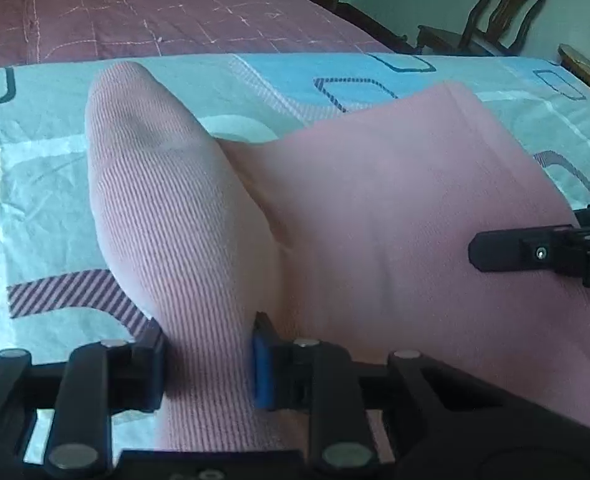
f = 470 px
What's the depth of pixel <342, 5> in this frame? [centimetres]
334.1 centimetres
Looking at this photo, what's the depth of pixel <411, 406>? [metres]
0.080 metres
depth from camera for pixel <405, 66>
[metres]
0.625 metres
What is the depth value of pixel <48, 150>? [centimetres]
31.2 centimetres
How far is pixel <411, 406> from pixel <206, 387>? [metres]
0.068 metres
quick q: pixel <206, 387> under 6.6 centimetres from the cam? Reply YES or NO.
NO
